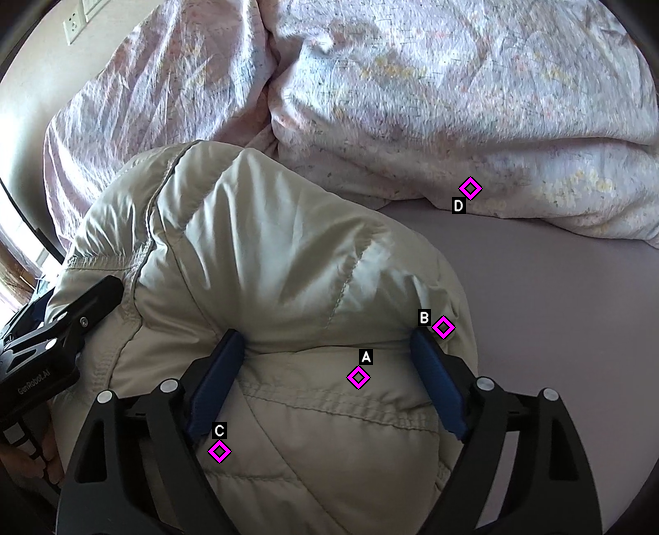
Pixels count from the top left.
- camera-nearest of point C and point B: point C
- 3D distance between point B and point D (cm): 15.4
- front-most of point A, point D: point A
